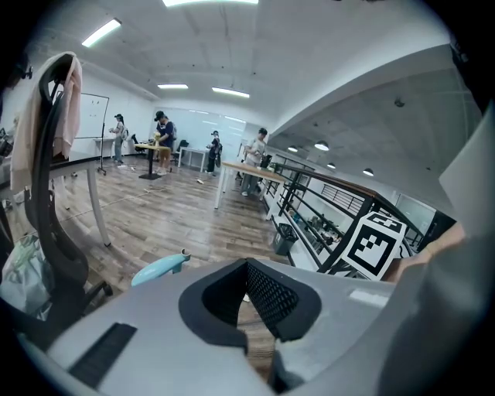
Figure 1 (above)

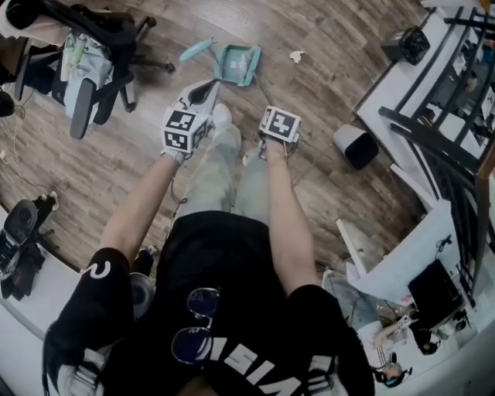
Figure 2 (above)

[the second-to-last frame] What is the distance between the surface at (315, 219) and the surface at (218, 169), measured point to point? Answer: around 22.0 feet
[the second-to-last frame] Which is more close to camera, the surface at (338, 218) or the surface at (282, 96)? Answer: the surface at (282, 96)
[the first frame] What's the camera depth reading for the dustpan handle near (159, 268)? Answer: around 0.5 feet
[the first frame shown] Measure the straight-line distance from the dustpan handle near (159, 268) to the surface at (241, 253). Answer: around 3.6 feet
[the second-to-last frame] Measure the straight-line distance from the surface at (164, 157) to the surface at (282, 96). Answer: around 15.4 feet
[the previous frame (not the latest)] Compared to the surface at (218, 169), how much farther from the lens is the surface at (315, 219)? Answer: around 7.9 feet
